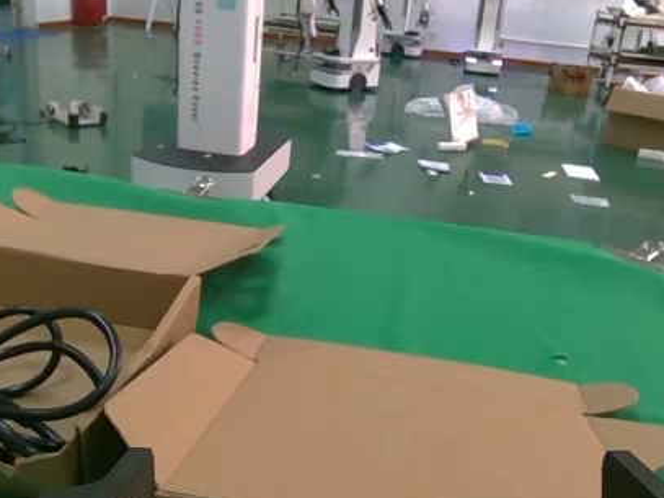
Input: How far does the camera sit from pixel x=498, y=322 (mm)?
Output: 575mm.
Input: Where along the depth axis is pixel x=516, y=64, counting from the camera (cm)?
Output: 645.2cm.
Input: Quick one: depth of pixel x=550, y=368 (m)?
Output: 0.515m.
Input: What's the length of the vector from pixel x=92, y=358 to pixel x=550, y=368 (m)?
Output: 0.351m.
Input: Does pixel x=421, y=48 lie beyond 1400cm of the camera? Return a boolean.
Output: False
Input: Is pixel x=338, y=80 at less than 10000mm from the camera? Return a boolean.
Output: True
